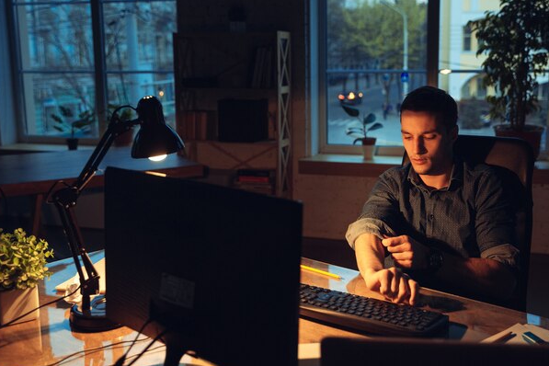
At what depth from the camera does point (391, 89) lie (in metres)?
4.78

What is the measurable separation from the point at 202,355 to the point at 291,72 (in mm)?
3687

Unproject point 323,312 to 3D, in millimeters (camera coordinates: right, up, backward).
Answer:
(120, -317, -1656)

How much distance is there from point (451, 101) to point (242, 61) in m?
2.95

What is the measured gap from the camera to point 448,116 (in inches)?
81.1

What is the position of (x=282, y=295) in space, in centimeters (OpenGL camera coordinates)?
(1, -19, -112)

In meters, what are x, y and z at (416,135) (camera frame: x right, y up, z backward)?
(0.43, 0.14, -2.06)

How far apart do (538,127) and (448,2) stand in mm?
1040

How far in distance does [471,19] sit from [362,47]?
2.49ft

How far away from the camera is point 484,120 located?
4625 mm

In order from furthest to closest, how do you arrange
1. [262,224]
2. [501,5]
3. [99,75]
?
[99,75] → [501,5] → [262,224]

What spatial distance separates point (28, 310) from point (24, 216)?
157 inches

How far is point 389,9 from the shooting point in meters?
4.68

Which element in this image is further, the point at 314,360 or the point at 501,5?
the point at 501,5

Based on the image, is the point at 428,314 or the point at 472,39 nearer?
the point at 428,314

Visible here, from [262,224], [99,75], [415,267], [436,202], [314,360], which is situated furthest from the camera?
[99,75]

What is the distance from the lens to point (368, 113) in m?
4.87

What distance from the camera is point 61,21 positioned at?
557 centimetres

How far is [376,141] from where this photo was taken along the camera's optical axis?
489cm

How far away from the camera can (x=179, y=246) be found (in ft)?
4.20

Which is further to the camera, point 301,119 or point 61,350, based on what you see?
point 301,119

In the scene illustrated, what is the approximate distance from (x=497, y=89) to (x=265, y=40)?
1.62 meters

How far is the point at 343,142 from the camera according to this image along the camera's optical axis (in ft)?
16.4
